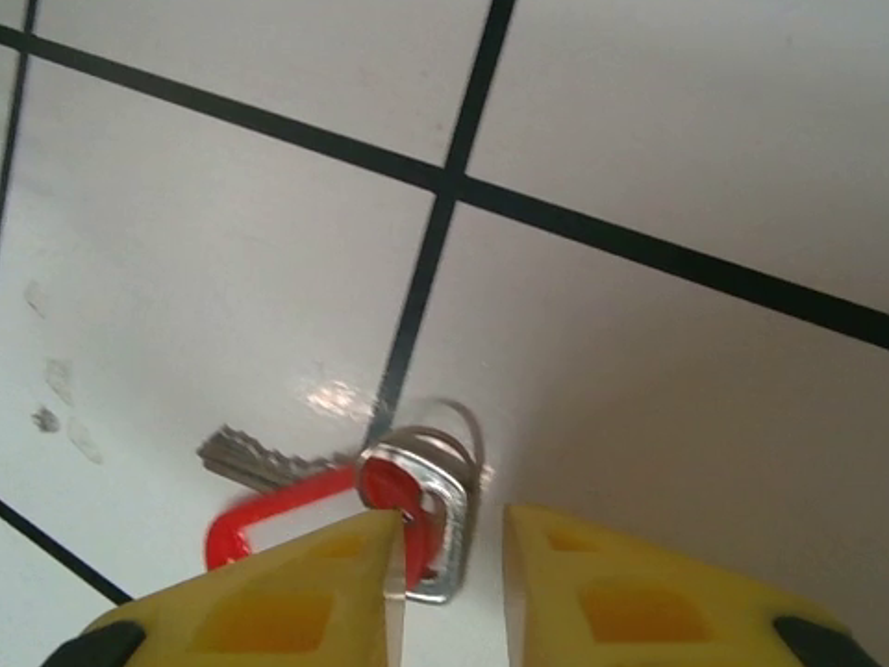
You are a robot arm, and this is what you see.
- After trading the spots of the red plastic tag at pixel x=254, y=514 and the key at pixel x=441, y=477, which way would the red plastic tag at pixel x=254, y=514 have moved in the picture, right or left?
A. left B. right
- B.
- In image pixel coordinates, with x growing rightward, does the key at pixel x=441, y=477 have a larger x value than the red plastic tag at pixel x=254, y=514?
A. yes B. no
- A.
